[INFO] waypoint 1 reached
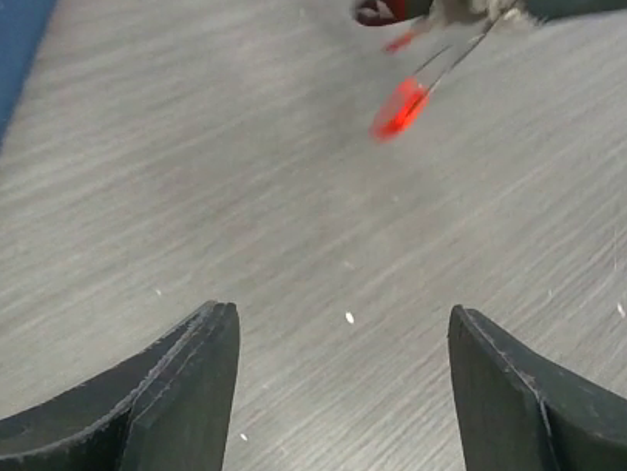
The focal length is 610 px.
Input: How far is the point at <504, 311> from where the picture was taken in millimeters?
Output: about 344mm
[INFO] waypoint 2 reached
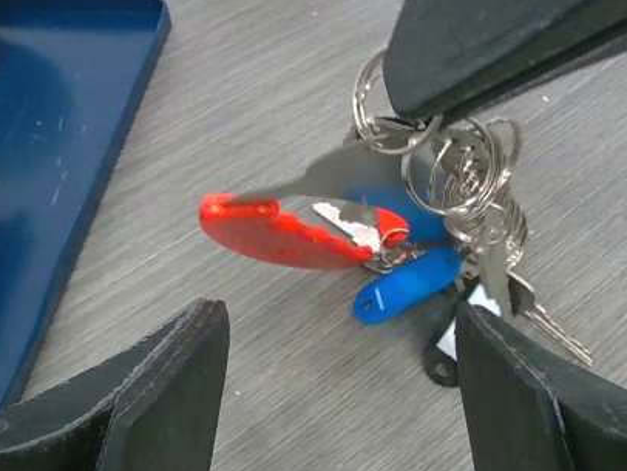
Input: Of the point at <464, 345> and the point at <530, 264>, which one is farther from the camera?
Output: the point at <530, 264>
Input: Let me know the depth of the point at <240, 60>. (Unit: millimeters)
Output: about 357mm
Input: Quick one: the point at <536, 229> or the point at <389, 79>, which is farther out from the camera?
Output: the point at <536, 229>
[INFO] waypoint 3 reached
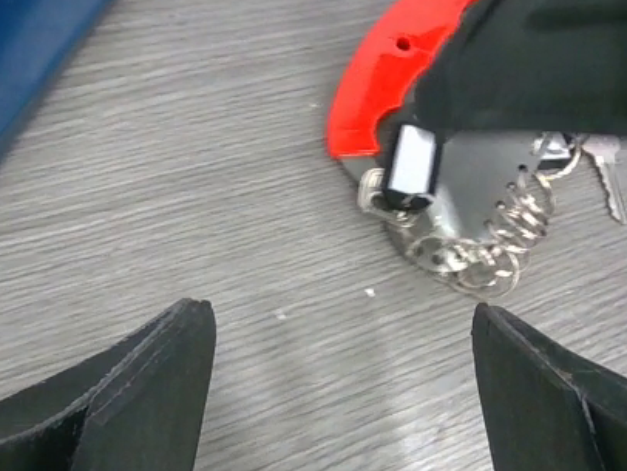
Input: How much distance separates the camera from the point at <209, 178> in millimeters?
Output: about 225mm
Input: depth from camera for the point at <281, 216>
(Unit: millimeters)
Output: about 226mm
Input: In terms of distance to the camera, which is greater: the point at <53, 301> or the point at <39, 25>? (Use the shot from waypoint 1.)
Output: the point at <39, 25>
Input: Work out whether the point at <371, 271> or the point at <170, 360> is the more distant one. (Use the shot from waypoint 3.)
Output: the point at <371, 271>
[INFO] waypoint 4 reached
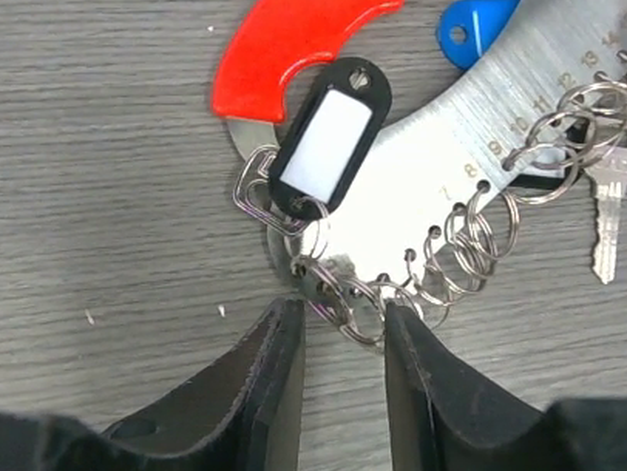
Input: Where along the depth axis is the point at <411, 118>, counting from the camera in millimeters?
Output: about 173mm
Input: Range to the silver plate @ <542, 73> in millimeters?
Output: about 175mm
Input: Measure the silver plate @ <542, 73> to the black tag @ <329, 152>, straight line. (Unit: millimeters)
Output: about 69mm
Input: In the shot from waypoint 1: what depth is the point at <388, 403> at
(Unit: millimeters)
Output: about 299mm
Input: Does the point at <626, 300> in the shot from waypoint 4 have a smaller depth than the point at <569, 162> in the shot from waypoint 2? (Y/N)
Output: Y
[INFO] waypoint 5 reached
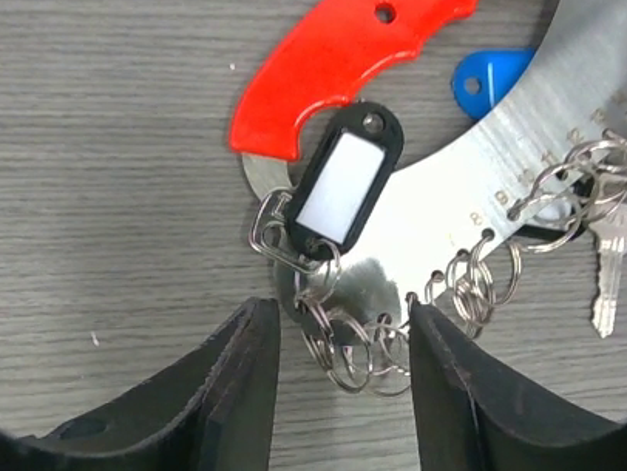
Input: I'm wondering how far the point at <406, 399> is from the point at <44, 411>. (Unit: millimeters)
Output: about 101mm
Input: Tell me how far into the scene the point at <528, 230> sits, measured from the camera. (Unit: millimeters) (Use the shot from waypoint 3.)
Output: about 244mm
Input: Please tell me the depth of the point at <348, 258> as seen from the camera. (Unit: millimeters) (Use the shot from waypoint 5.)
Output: about 176mm
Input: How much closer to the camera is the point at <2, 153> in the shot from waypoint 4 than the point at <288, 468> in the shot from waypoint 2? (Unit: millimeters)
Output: 55mm
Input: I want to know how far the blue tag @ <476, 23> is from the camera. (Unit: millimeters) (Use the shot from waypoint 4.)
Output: about 180mm
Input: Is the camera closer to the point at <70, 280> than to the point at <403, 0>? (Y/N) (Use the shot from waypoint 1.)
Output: N
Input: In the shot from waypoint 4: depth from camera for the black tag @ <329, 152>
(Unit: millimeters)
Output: about 166mm
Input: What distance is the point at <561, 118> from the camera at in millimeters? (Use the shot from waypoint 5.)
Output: about 180mm
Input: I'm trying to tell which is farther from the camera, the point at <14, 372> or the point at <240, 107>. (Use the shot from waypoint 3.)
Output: the point at <240, 107>
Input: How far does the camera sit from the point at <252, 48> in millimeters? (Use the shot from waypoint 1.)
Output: about 369mm
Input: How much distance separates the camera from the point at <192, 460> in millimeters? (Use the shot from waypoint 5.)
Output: about 71mm
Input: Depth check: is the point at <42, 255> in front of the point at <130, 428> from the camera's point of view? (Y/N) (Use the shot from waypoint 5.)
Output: N
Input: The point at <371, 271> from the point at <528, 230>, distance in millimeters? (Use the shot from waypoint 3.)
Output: about 71mm
